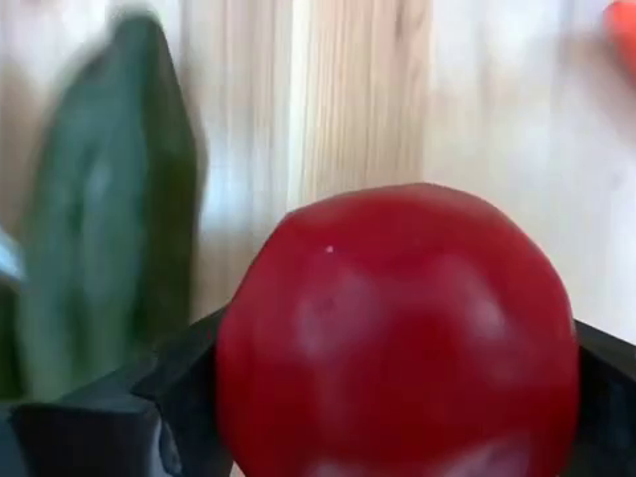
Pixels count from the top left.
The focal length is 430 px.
Report the depth value at the red tomato seen at <398, 331>. 6.3 centimetres.
